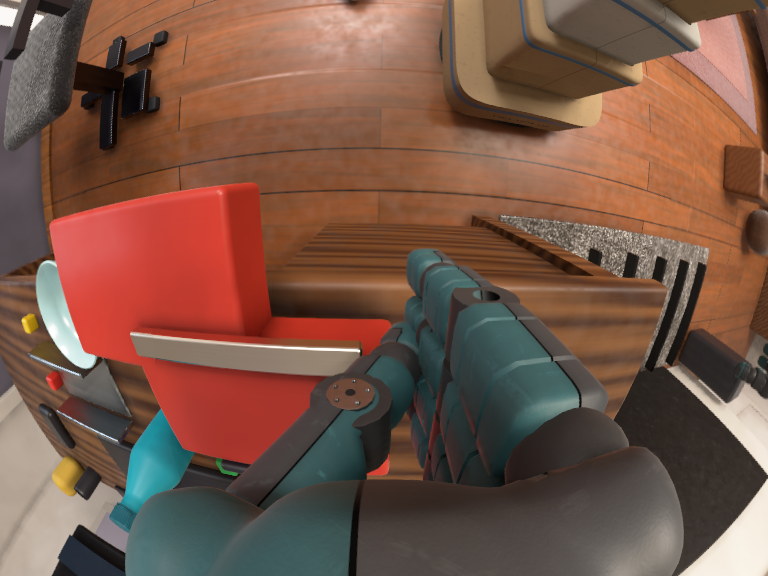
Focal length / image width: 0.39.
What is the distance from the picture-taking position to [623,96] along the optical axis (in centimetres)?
76.8

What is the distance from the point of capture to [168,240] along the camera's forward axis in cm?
15.4

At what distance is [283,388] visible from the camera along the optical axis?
0.195m

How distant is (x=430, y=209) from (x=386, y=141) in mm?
269

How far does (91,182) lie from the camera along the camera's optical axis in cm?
84.1

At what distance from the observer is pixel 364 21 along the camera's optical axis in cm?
71.2

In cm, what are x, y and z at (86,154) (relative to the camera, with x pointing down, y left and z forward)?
(-63.1, 140.6, 78.7)

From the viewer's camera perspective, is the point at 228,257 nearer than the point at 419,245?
Yes

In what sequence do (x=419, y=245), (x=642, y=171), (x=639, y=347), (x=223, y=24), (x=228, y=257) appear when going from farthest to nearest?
(x=642, y=171), (x=223, y=24), (x=419, y=245), (x=639, y=347), (x=228, y=257)

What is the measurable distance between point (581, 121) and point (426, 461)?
38.80 inches

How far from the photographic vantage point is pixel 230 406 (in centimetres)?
20.3

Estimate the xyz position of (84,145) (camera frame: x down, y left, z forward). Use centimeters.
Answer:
(-67.8, 142.4, 76.9)

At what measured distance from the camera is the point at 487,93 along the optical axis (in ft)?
2.131

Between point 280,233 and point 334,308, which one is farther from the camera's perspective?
point 280,233

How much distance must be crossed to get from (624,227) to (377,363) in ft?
4.538

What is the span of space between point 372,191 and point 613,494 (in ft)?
3.205

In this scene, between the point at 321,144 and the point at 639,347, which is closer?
the point at 639,347

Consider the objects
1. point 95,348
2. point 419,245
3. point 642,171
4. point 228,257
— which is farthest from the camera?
point 642,171

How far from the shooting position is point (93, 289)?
0.164 m

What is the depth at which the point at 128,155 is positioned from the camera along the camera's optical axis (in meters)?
0.824

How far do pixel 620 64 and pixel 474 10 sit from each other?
16.98 inches

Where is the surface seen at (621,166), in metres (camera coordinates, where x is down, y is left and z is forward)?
(-0.505, -0.987, 0.883)

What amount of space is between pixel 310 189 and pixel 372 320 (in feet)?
2.661
